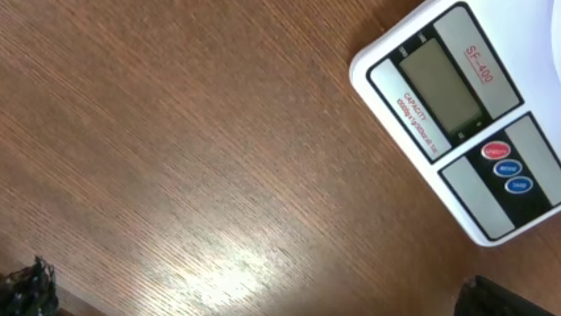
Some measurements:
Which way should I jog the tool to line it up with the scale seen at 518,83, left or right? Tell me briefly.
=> Right, as far as I can tell.
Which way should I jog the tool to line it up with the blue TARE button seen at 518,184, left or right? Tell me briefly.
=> Right, as far as I can tell.
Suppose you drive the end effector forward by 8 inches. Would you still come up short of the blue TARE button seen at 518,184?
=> No
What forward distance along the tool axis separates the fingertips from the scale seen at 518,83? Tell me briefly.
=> 5.3 inches.
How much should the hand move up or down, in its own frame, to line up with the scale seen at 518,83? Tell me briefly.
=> Shift 0.2 inches up to line up.
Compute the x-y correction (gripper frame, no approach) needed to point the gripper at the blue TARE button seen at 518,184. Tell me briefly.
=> Go 5.7 inches right and 2.2 inches down.
